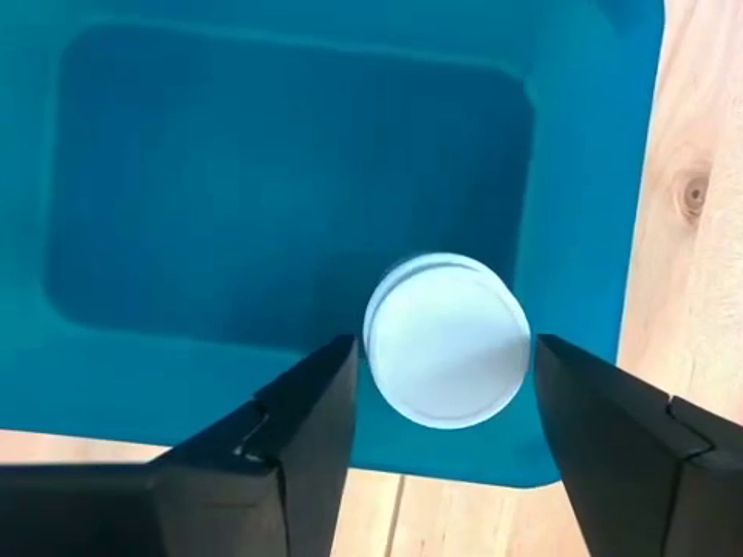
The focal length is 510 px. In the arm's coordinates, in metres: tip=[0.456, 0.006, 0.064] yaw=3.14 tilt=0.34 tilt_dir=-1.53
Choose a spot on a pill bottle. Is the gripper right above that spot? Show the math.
Pill bottle: at (446, 341)
Where the gripper would land: (458, 360)
Gap right in the image ≈ -0.003 m
Gap up in the image ≈ 0.005 m
Image right, in the arm's axes = (cos(yaw), sin(yaw)) = (cos(3.14), sin(3.14)) = (-1.000, 0.002)
Image up, in the arm's axes = (-sin(yaw), cos(yaw)) = (-0.002, -1.000)
Move = gap right × image right + gap up × image up = -0.003 × (-1.000, 0.002) + 0.005 × (-0.002, -1.000) = (0.003, -0.005) m
New position = tip + move = (0.456, 0.006) + (0.003, -0.005) = (0.459, 0.001) m
Distance to move = √(0.003² + (-0.005)²) = 0.006 m
Lined up (within 0.02 m)? 0.006 < 0.02, so yes
